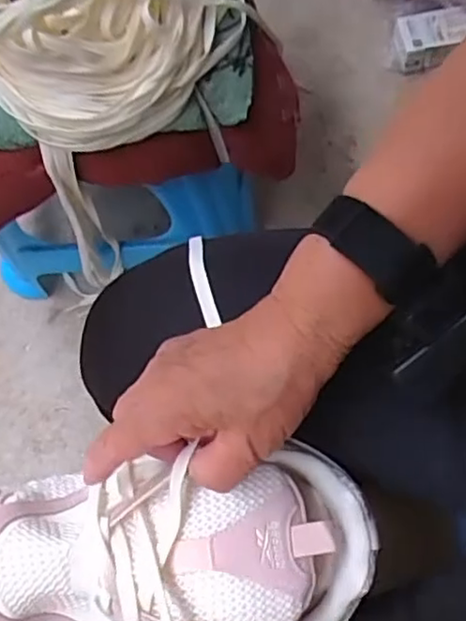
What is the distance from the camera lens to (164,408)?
288 millimetres

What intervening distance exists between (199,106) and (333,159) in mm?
353

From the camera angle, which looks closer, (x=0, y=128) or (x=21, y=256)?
(x=0, y=128)

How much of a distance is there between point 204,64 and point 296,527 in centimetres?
35.1

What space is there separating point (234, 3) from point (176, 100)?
0.092 m

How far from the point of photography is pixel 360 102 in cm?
87.0

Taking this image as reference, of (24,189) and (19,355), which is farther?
(19,355)

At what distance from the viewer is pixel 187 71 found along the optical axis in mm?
492

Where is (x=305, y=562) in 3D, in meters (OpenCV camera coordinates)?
(0.036, 0.125, 0.320)

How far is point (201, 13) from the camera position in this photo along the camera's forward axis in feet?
1.615

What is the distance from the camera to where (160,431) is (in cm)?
29.1

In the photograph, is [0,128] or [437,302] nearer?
[437,302]

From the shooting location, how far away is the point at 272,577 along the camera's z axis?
1.036 ft

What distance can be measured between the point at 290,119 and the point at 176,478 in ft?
1.190

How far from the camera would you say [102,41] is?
0.486 metres

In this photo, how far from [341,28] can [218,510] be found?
2.549 ft

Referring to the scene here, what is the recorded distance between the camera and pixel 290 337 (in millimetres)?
281

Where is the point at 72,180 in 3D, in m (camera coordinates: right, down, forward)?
(-0.130, -0.105, 0.537)

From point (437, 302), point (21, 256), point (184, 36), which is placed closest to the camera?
point (437, 302)

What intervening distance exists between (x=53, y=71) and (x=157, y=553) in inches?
13.18

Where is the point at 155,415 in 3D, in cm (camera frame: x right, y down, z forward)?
(-3.5, 4.7, 29.0)

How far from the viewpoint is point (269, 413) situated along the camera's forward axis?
0.935ft

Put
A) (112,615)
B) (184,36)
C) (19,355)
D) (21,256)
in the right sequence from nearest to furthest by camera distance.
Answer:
(112,615) → (184,36) → (21,256) → (19,355)
